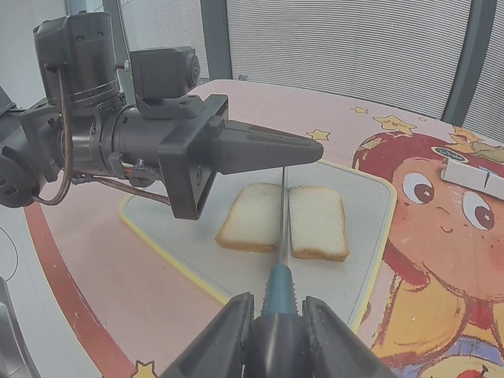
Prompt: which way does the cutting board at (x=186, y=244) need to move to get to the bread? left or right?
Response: right

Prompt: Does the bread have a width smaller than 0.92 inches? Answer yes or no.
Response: no

